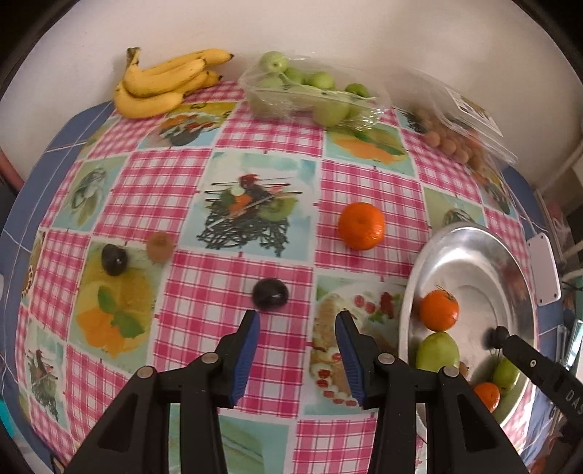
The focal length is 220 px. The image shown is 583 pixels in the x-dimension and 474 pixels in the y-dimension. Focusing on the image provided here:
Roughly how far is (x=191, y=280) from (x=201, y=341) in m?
0.050

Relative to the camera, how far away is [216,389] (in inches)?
2.53

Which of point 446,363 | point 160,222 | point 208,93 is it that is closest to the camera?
point 446,363

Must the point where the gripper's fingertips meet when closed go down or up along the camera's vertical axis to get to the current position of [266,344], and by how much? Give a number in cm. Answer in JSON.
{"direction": "down", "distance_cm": 3.1}

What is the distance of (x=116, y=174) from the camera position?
0.203 meters

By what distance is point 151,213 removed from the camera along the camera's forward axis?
18.9 cm

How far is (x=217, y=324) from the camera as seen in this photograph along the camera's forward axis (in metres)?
0.160

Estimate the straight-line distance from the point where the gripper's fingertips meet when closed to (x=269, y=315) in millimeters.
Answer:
42

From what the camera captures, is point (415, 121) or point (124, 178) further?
point (415, 121)

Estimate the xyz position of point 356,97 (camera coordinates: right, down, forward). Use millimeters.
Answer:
(71, -185, 206)

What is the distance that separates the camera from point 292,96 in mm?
203

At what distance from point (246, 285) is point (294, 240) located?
2.20 inches

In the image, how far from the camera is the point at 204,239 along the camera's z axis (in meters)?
0.184

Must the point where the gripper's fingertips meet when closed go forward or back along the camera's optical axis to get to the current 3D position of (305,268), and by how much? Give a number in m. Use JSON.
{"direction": "forward", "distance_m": 0.052}

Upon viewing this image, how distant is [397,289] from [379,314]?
0.029m

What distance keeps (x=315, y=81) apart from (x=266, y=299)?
11.81 inches

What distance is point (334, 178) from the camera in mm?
219

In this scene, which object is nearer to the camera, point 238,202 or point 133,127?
point 238,202

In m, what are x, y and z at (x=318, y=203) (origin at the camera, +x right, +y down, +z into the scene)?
(0.022, -0.050, 0.207)

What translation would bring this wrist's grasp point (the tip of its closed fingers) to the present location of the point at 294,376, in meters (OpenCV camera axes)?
(0.000, 0.055, 0.020)

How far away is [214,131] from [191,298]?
20.1 cm

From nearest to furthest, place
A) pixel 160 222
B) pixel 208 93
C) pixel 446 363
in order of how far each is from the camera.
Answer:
pixel 446 363, pixel 160 222, pixel 208 93

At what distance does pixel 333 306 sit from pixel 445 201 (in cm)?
19.6

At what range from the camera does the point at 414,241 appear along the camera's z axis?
202 millimetres

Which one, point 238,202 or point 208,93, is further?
point 208,93

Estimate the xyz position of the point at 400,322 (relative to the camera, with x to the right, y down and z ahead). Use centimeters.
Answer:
(7.4, 4.6, 14.0)

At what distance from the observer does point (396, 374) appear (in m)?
0.065
